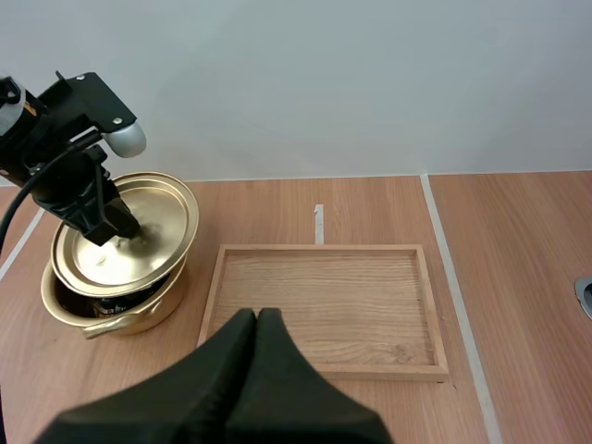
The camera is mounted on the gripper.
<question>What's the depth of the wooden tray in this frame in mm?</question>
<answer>The wooden tray has a depth from the camera of 417mm.</answer>
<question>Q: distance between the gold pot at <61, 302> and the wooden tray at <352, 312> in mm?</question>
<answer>Taking depth into account, the gold pot at <61, 302> and the wooden tray at <352, 312> are 324mm apart.</answer>
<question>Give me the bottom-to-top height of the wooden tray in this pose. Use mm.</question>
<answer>The wooden tray stands 24mm high.</answer>
